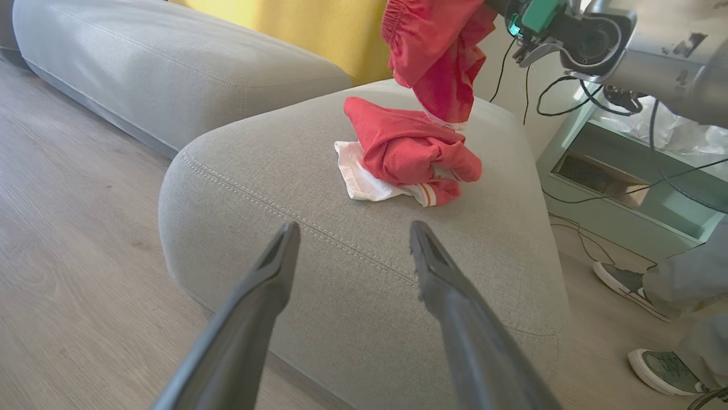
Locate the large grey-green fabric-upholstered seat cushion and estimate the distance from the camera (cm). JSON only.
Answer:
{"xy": [273, 188], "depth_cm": 32.2}

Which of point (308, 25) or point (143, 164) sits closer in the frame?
point (143, 164)

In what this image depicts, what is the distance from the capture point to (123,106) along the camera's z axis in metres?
0.724

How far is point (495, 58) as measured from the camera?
1279 mm

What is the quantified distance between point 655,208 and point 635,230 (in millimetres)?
121

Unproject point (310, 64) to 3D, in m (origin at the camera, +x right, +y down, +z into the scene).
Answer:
(-0.152, -0.390, 0.819)

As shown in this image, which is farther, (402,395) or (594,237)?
(594,237)

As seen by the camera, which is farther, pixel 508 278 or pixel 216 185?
pixel 216 185

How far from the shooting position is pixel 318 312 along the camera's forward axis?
0.303 m

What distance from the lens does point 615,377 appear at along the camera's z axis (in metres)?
0.635

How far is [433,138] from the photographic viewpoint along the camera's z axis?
31.3cm

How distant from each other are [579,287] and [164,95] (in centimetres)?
130.8

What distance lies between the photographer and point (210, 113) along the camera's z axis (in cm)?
62.4

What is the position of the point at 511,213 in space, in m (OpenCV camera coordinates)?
(0.199, 0.022, 0.368)

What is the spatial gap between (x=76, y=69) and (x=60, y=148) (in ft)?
0.768

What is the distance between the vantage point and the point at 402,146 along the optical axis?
0.298 m

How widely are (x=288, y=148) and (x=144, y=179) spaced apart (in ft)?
2.064

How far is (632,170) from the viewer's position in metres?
1.112
